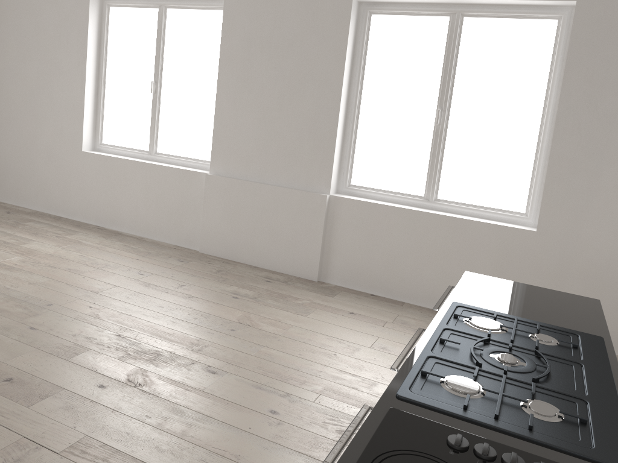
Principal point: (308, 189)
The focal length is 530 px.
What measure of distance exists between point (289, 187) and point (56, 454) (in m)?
3.18

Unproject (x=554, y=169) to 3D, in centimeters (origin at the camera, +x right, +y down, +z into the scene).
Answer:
(190, -15, 414)

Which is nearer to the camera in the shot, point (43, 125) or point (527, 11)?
point (527, 11)

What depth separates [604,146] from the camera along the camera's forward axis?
3985 millimetres

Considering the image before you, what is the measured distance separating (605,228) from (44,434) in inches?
153

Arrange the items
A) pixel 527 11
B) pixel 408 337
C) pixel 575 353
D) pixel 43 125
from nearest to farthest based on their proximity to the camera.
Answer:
pixel 575 353
pixel 408 337
pixel 527 11
pixel 43 125

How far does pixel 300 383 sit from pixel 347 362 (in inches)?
17.9

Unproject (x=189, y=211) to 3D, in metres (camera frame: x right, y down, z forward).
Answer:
(-1.26, 0.24, 5.62)

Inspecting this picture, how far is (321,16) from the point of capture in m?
4.83

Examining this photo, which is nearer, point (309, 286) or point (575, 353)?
point (575, 353)

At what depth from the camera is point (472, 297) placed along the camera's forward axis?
7.10 feet

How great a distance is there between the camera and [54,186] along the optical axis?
6.43 metres

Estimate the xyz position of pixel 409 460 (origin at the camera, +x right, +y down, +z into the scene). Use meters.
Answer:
(0.20, 0.54, 1.06)

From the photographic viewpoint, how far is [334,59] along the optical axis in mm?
4812

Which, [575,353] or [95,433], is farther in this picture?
[95,433]

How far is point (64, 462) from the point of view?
2.23 m

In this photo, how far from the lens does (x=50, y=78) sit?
6299 mm

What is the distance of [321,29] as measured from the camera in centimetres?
484

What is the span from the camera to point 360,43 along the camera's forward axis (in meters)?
4.88

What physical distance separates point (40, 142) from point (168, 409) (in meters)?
4.84

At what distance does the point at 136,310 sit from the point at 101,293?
435 mm

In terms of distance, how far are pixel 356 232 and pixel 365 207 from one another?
252mm

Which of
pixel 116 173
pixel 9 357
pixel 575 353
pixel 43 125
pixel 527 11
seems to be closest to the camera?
pixel 575 353
